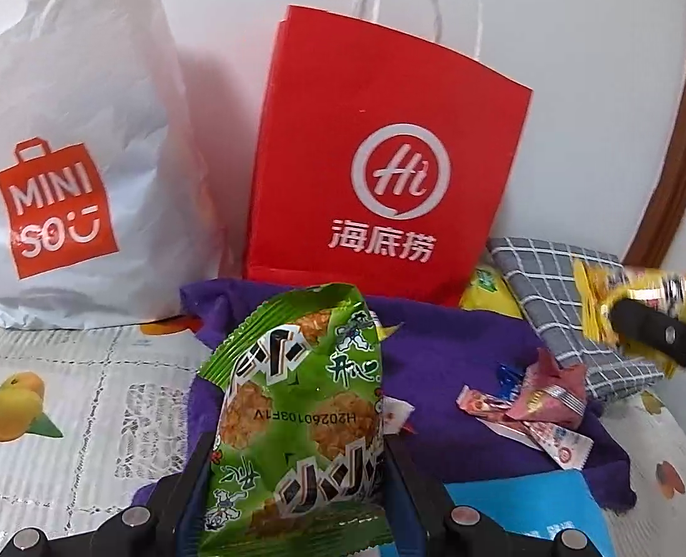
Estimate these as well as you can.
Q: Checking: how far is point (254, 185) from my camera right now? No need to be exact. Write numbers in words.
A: Thirty centimetres
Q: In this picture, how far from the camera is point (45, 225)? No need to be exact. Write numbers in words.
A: Twenty-one centimetres
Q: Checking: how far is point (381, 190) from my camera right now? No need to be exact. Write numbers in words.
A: Thirty-one centimetres
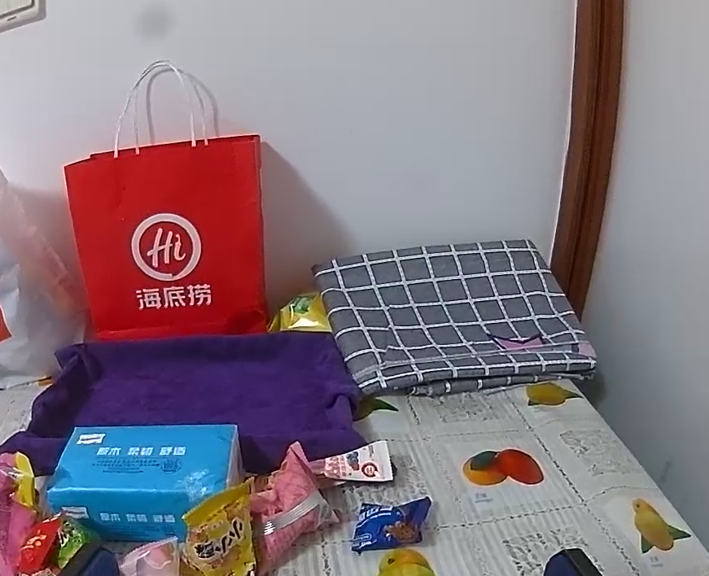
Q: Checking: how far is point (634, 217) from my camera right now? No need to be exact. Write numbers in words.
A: Sixty-four centimetres
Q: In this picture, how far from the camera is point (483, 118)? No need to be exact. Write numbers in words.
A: Sixty-eight centimetres
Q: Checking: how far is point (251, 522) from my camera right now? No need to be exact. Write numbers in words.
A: Thirty-three centimetres
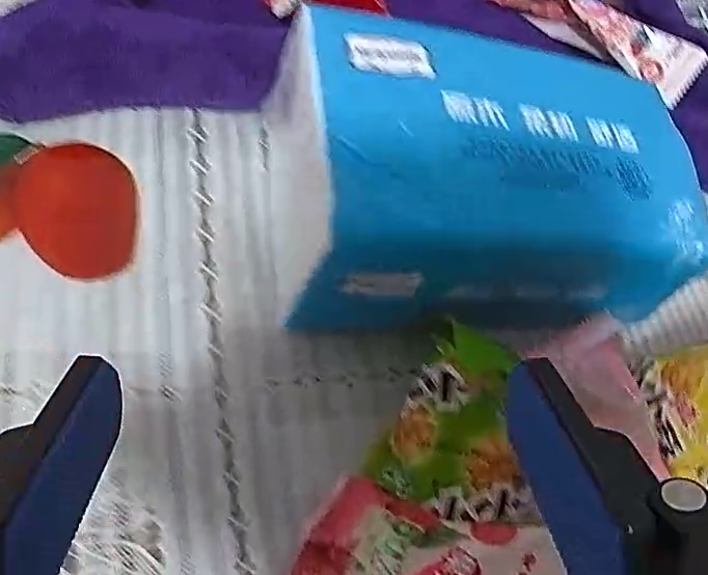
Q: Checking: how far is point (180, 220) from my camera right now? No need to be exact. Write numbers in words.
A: Twenty centimetres
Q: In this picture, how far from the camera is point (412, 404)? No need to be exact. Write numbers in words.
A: Seventeen centimetres
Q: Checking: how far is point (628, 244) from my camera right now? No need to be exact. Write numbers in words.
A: Nineteen centimetres
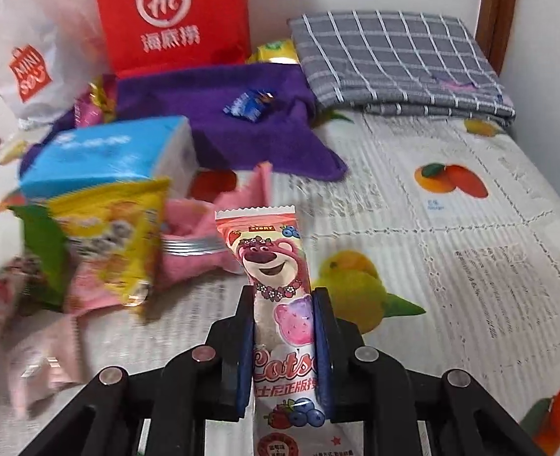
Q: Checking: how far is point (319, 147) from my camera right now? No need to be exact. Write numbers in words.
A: Twenty-six centimetres
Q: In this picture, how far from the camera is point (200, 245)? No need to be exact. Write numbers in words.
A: Seventeen centimetres
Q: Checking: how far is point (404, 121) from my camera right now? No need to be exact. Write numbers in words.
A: Thirty-four centimetres
